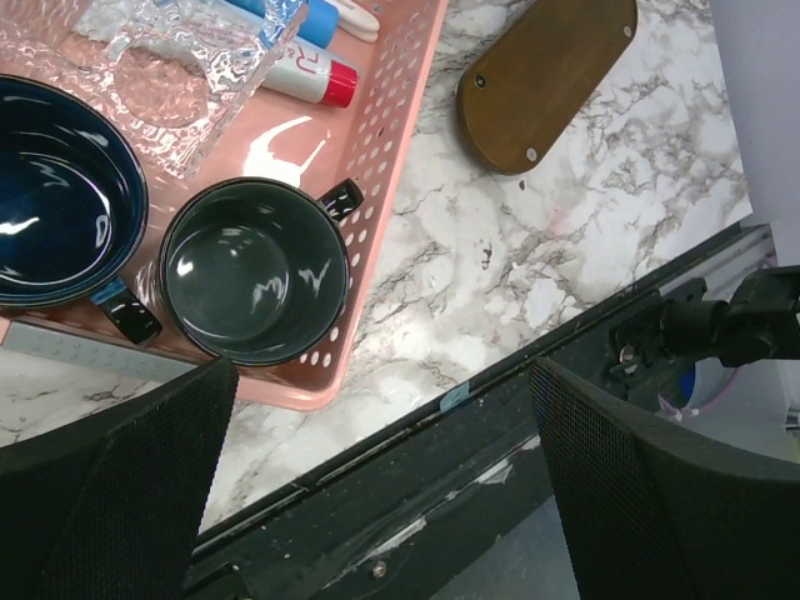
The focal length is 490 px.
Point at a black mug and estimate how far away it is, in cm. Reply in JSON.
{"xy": [254, 271], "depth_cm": 30.7}
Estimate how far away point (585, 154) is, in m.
0.508
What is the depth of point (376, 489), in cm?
36.5
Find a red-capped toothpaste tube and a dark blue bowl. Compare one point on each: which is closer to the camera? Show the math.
Red-capped toothpaste tube: at (306, 74), depth ≈ 31.0 cm
Dark blue bowl: at (73, 188), depth ≈ 25.5 cm
Comparison: 25.5 < 31.0
Closer: dark blue bowl
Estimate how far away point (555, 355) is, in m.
0.475
